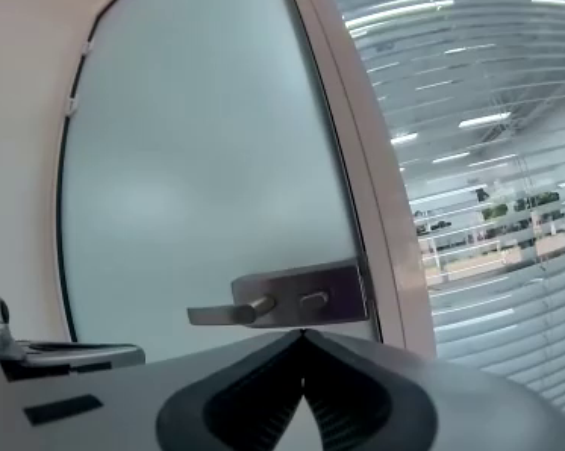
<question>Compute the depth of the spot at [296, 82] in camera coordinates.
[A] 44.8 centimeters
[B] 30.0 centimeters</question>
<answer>B</answer>
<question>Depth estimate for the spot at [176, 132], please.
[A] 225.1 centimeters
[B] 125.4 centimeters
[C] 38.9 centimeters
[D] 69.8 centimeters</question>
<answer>C</answer>
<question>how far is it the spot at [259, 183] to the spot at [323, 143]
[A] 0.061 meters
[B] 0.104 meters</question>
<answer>B</answer>
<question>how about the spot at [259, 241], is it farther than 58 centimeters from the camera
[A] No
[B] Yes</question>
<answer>A</answer>
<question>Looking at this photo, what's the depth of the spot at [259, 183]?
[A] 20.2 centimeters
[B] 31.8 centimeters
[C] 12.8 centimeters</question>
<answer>B</answer>
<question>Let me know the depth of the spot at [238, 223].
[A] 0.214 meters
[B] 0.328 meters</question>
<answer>B</answer>
